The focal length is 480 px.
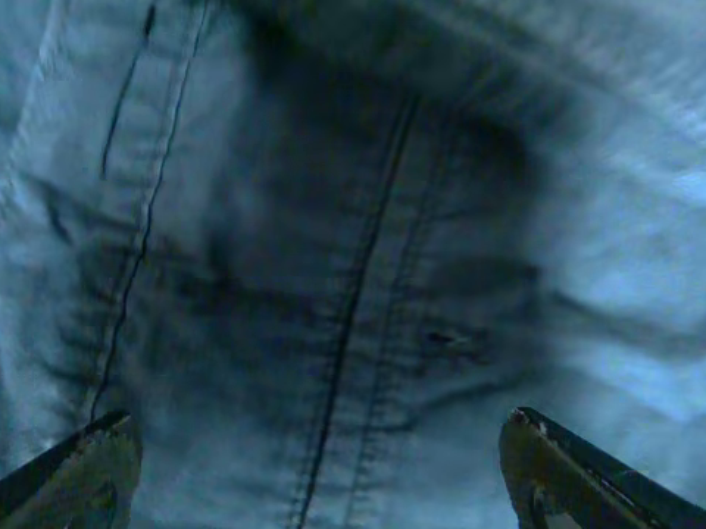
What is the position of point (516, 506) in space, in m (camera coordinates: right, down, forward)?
(0.031, 0.046, 0.091)

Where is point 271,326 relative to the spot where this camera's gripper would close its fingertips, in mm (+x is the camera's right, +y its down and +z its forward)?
(-17, -16, 42)

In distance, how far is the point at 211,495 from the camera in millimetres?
132

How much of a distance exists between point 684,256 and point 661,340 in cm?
3.1

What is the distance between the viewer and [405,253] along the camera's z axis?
0.146 m

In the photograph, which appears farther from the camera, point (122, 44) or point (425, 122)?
point (425, 122)

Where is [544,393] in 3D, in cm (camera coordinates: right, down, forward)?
(6.2, 4.2, 16.0)

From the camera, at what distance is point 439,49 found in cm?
14.5

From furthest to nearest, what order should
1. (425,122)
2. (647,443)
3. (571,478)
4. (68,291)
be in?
(647,443)
(425,122)
(68,291)
(571,478)

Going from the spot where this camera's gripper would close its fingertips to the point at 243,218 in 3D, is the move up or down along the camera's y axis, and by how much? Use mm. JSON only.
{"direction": "up", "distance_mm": 47}

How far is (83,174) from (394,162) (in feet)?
0.286

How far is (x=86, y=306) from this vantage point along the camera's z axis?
12.3cm

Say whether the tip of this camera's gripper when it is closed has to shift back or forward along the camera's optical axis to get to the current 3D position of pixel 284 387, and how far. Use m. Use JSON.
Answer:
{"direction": "forward", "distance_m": 0.043}

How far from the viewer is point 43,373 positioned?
0.120 m

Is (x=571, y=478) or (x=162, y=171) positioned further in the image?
(x=162, y=171)

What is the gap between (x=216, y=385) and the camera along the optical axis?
13.3 centimetres

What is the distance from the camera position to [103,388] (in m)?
0.123

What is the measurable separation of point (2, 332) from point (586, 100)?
0.187 meters

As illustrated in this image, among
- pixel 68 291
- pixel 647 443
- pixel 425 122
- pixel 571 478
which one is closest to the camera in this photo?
pixel 571 478

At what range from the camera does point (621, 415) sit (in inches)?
6.61

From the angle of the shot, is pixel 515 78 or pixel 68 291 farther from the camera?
pixel 515 78

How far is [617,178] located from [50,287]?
179 millimetres

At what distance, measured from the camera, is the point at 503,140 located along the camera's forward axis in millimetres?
155

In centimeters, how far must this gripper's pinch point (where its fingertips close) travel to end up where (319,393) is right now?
4.5

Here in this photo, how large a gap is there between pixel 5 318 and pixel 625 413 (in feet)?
0.636

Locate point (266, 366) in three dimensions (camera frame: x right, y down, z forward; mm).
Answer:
(-25, 29, 137)

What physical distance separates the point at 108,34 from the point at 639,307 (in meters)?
0.186
